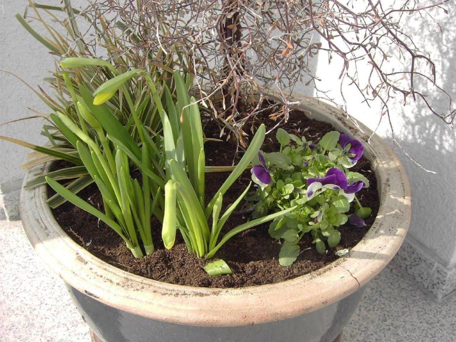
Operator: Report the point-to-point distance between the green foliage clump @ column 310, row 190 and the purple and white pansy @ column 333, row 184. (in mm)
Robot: 27 mm.
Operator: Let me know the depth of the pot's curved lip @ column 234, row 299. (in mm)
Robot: 626 mm.
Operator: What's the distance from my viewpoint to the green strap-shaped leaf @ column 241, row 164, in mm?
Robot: 670 mm.
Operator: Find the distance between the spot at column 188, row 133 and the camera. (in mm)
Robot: 703 mm.
